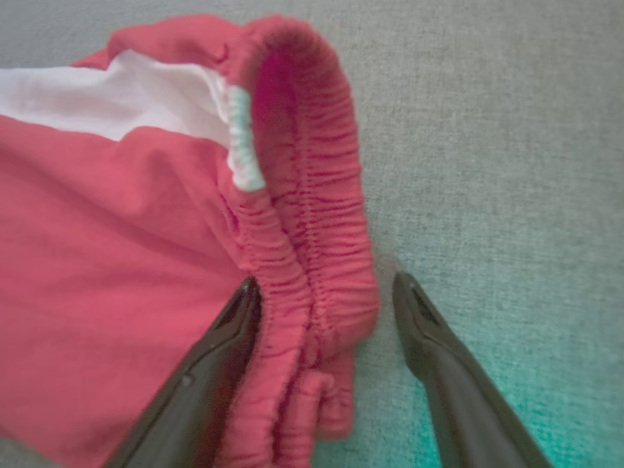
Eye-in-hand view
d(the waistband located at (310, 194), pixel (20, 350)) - 4 inches.
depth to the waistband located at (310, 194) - 3 inches.
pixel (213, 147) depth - 4 inches.
